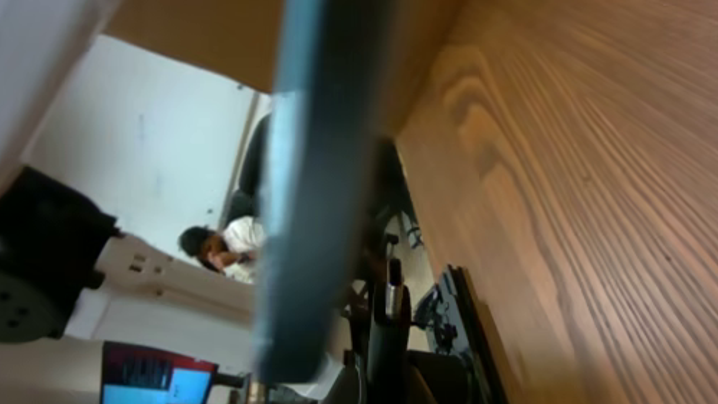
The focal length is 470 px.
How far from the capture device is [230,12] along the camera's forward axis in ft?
2.390

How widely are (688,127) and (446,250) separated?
1.077ft

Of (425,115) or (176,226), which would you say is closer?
(425,115)

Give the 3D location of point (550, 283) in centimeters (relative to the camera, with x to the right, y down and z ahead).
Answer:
(17.0, 7.3, 40.2)

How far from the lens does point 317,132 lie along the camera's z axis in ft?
0.120

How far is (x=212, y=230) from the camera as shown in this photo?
10.418 ft

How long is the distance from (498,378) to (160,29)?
679mm

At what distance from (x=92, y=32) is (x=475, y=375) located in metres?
0.395

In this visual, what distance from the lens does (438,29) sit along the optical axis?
0.773 m

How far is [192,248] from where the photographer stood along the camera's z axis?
310.9cm

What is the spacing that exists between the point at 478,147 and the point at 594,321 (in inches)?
11.33

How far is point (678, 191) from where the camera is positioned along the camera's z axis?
1.005 ft

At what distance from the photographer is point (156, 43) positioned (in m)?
0.740

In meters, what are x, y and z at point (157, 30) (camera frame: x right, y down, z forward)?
(-0.305, -0.260, 0.729)

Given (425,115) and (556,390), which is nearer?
(556,390)

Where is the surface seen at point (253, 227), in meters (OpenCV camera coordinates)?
(-0.662, 0.166, 2.993)

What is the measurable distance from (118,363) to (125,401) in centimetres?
20.1

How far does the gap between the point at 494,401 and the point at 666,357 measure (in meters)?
0.172

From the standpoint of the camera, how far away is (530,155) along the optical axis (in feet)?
1.563

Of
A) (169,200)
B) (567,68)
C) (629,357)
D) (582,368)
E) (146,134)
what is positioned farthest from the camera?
(169,200)

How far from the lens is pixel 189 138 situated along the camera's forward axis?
113.70 inches

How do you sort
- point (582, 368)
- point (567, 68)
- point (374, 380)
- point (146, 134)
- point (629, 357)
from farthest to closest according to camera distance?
point (146, 134) > point (567, 68) > point (582, 368) > point (629, 357) > point (374, 380)
